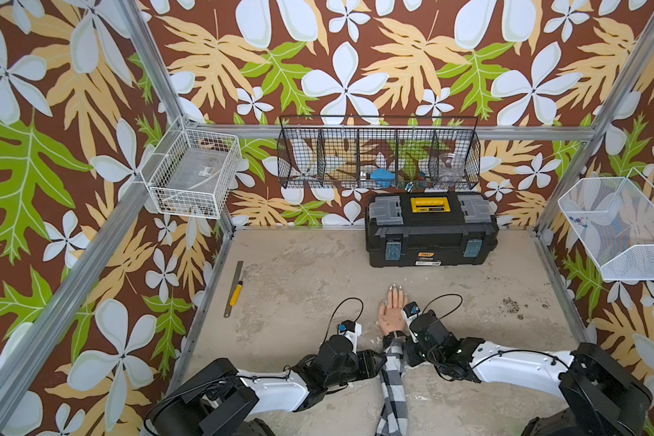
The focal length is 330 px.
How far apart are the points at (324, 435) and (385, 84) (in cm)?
91.0
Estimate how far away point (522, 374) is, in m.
0.54
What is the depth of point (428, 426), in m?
0.81
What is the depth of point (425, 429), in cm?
80.5
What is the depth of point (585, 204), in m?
1.03
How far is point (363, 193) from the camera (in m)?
1.16
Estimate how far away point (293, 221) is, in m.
1.27
